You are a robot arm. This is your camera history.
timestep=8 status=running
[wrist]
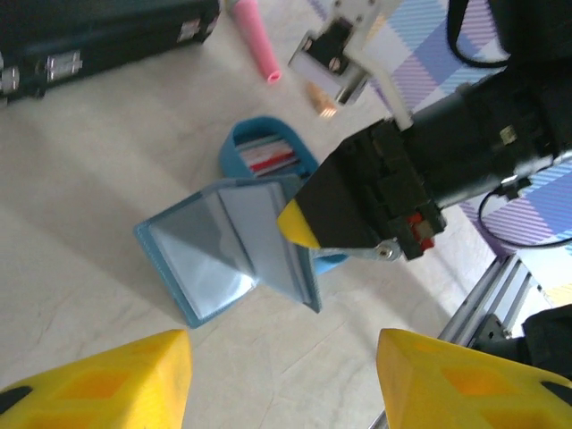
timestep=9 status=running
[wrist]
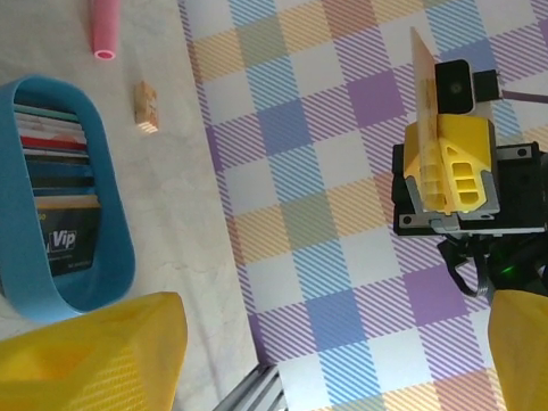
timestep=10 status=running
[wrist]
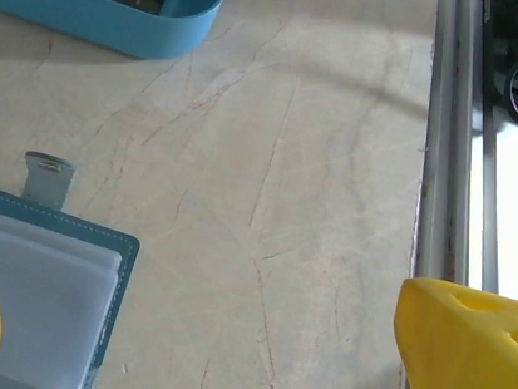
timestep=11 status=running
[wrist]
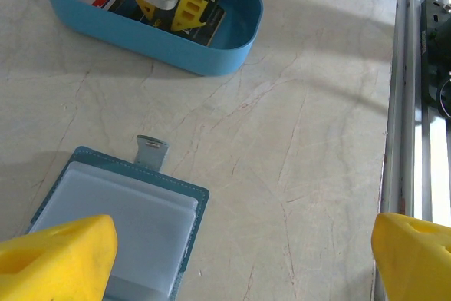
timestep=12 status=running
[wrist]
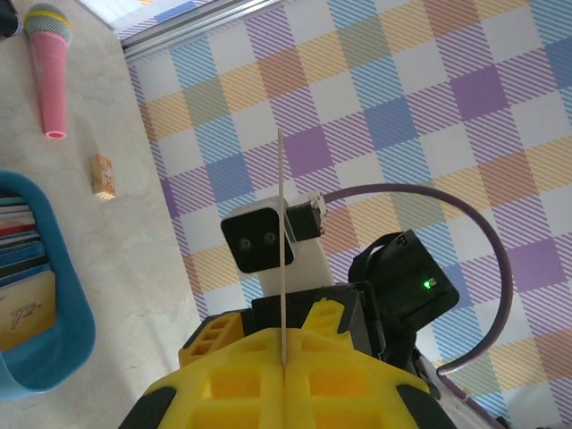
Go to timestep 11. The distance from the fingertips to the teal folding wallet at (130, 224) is 13.5 cm.
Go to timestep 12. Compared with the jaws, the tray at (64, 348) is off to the left.
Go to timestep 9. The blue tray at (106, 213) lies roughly 37.0 cm from the fingertips.
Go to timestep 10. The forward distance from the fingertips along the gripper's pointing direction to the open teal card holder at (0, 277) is 9.2 cm.
